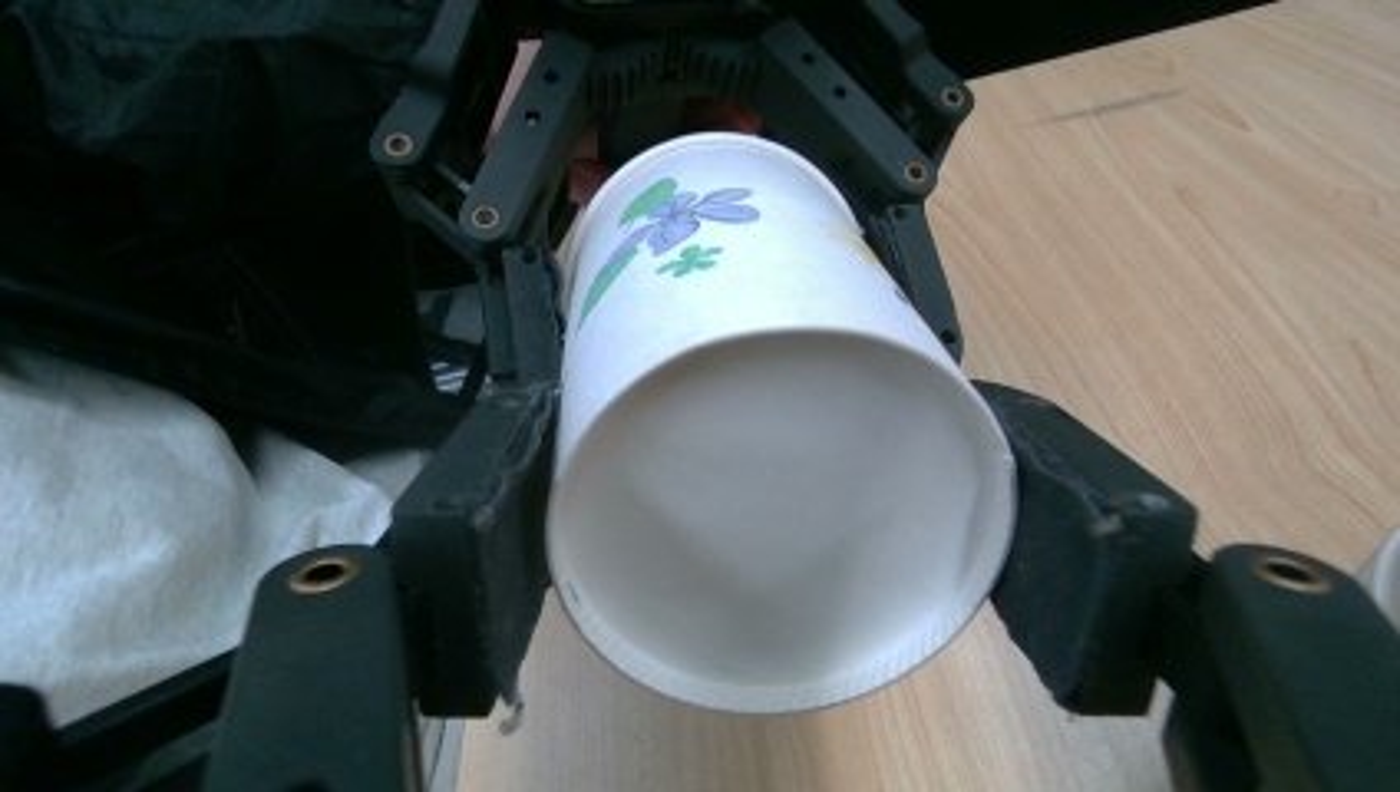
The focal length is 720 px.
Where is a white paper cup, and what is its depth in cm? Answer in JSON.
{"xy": [784, 473], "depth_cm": 7.7}
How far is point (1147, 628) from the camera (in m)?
0.07
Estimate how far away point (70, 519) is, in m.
0.22
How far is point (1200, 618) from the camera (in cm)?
6.6
